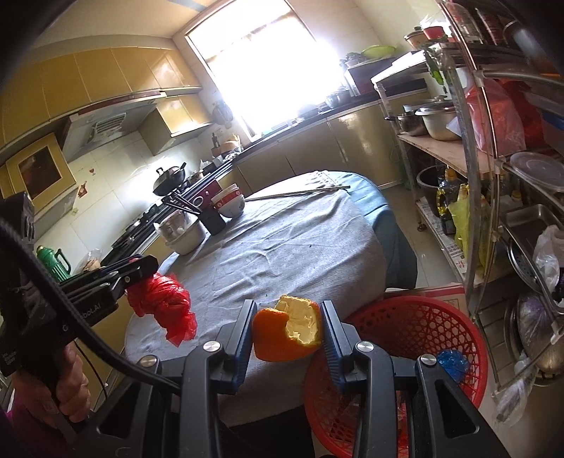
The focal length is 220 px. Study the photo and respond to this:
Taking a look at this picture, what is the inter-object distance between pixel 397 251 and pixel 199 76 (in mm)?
2582

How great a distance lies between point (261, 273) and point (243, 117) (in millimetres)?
2218

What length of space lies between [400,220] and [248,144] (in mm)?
1717

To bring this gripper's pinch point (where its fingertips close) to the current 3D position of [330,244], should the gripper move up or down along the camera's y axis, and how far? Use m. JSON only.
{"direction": "up", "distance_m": 0.043}

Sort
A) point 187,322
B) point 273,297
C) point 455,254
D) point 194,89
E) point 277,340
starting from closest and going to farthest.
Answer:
point 277,340
point 187,322
point 273,297
point 455,254
point 194,89

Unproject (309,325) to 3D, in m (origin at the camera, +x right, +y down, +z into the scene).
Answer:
(0.012, 0.039, 0.106)

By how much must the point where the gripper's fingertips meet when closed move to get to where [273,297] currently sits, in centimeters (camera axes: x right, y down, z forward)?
(-2.1, 4.4, 21.6)

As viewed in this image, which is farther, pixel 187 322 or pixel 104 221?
pixel 104 221

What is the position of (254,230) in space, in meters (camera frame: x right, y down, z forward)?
(-0.088, -0.051, 0.615)

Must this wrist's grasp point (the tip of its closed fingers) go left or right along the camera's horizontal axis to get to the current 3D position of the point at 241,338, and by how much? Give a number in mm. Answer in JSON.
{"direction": "left", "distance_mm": 20}

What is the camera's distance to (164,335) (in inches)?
16.19

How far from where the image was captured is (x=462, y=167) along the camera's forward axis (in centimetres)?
37.1

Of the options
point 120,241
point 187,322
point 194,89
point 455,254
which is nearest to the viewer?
point 187,322

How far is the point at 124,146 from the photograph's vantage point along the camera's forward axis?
4.267ft

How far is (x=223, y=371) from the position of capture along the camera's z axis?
0.07m

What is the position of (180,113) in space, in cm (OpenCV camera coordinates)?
(-98.3, -125.7, 156.9)

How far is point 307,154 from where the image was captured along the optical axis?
5.190ft

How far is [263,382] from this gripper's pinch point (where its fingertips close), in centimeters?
17.6

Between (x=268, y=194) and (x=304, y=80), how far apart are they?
1703 millimetres

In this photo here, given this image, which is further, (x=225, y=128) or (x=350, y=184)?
(x=225, y=128)

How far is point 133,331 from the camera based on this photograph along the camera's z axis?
503 mm

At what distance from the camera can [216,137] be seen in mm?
2077

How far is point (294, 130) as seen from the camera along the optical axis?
4.915 ft

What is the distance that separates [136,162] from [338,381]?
6.638 feet

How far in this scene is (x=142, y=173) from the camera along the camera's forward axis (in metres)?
1.47

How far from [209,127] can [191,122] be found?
380 mm
